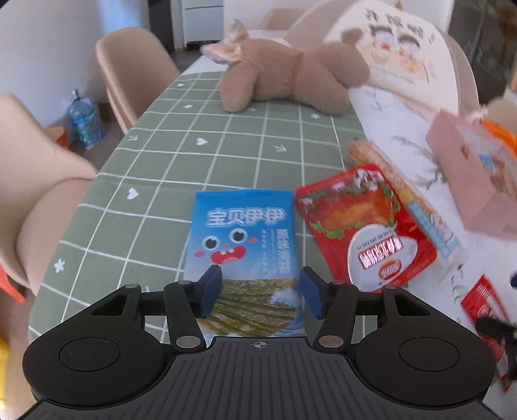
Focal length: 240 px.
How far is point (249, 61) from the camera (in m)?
0.298
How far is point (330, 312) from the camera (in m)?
0.077
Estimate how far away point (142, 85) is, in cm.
68.0
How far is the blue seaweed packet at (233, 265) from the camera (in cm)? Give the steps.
Physical span ≈ 8.7 cm
Edges: (183, 270), (298, 259)
Apparent span = √((298 − 183)² + (270 − 259)²) = 116 px
Depth = focal length × physical span ÷ apparent span = 240 × 8.7 ÷ 116 = 18.0 cm
